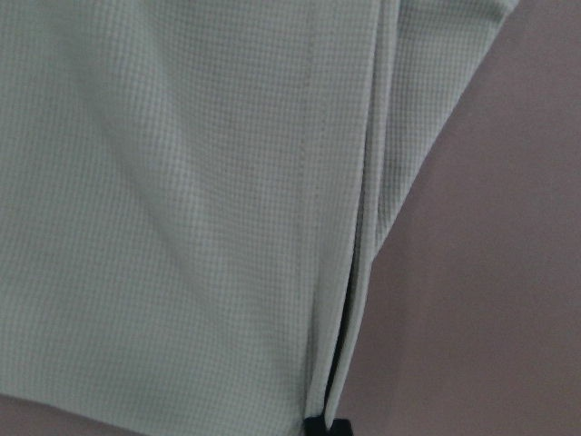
If I'm looking through this camera, how far away is the surface at x=247, y=129?
[A] 8.3 cm
[B] 4.2 cm
[C] 31.5 cm
[D] 16.2 cm
Answer: D
How far is the surface at x=120, y=296 from me, looking through this camera?
[A] 4.6 cm
[B] 30.6 cm
[C] 8.6 cm
[D] 16.2 cm
Answer: D
Say the depth of the surface at x=264, y=321.
[A] 7.5 cm
[B] 16.2 cm
[C] 3.4 cm
Answer: B
